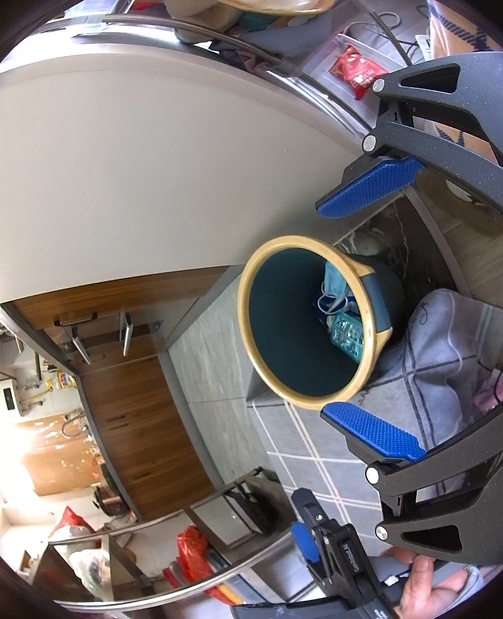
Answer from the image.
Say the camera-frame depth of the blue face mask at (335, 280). I'd say 42.8 cm.
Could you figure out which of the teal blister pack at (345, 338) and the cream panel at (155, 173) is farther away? I'd go with the teal blister pack.
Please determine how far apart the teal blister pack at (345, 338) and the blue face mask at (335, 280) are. The distance is about 10.9 cm.
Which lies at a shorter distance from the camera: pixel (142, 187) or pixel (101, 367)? That's pixel (142, 187).
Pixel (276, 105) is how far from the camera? Roughly 14.6 cm.
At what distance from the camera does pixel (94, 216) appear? Approximately 18.7 cm.
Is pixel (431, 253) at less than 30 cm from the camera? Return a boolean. false
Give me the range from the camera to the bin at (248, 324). Depth: 43.7 cm.
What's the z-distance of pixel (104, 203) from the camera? Looks like 17.9 cm.
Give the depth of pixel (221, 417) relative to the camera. 126.1 cm from the camera.
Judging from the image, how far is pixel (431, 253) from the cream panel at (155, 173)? Best guess: 47.1 cm.
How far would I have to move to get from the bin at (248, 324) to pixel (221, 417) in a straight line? It comes to 103.2 cm.
